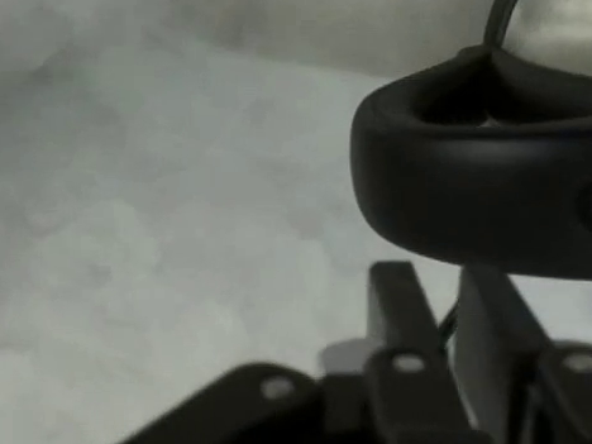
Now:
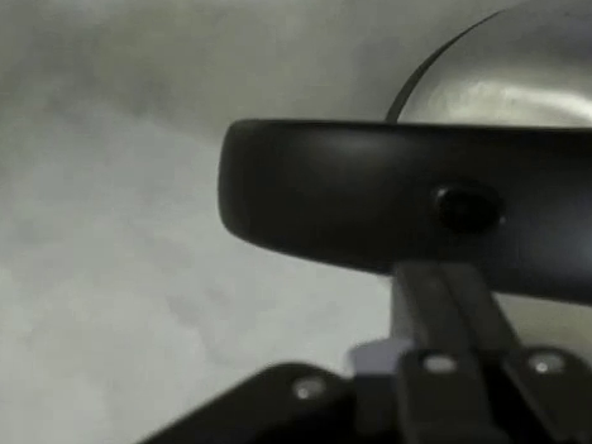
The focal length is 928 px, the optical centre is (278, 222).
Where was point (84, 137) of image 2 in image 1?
[185, 67]
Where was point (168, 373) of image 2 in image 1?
[297, 286]
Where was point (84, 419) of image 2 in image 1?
[222, 335]
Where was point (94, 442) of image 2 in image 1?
[234, 354]
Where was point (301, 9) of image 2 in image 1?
out of view
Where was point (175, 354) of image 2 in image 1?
[301, 268]
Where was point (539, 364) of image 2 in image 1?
on the gripper
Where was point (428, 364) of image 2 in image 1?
on the gripper
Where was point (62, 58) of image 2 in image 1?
out of view
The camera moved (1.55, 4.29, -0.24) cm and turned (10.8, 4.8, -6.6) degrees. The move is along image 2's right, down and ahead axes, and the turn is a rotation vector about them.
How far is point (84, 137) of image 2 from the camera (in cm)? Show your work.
Match in image 1: (185, 67)
Lens distortion: small
Without the rotation = (185, 67) rotated by (-10.8, -4.8, 6.6) degrees = (116, 228)
Shift in y = 228 - 137 = 91 px
Pixels from centre = 228 - 222 = 6 px
Depth = (focal length * move down - pixels from centre * move ahead) / shift = (928 * 4.29 - 6 * (-0.24)) / 91 = (3981.12 - (-1.44)) / 91 = 3982.56 / 91 = 43.8 cm
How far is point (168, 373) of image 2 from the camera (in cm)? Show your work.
Match in image 1: (297, 286)
Lens distortion: small
Without the rotation = (297, 286) rotated by (-10.8, -4.8, 6.6) degrees = (200, 464)
Shift in y = 464 - 373 = 91 px
Pixels from centre = 464 - 222 = 242 px
Depth = (focal length * move down - pixels from centre * move ahead) / shift = (928 * 4.29 - 242 * (-0.24)) / 91 = (3981.12 - (-58.08)) / 91 = 4039.2 / 91 = 44.4 cm
